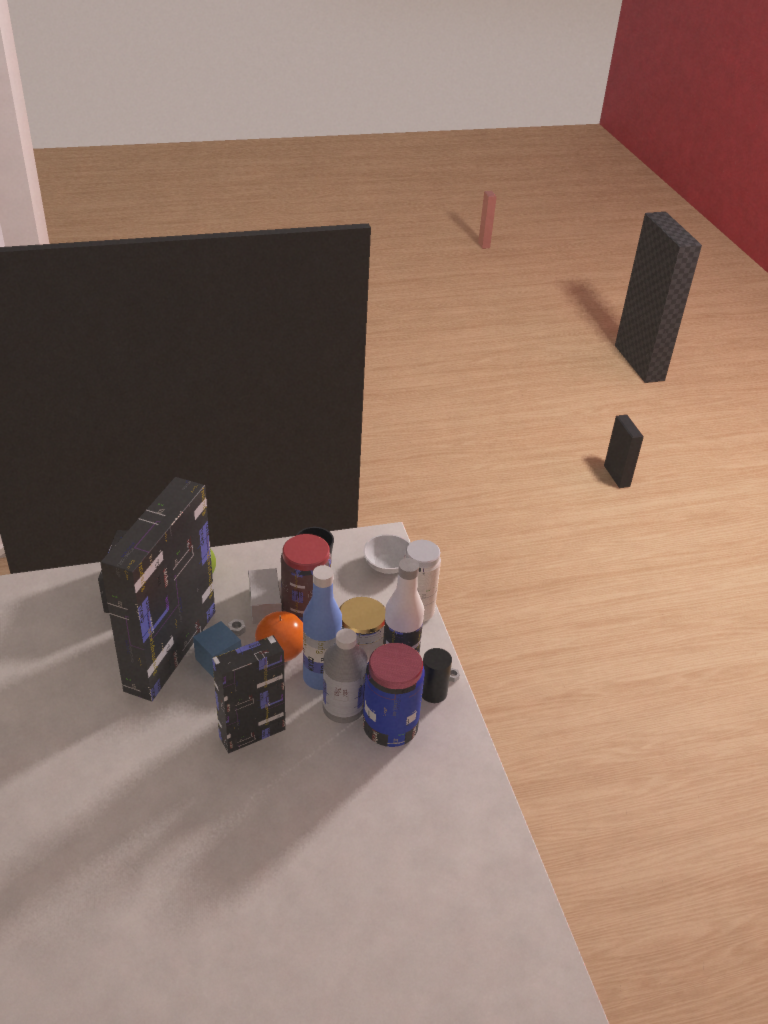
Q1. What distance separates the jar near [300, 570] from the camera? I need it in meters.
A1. 1.64

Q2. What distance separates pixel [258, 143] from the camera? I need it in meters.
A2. 5.73

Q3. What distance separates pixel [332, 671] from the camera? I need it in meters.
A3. 1.50

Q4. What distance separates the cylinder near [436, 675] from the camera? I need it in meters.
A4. 1.57

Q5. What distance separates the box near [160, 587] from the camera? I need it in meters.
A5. 1.50

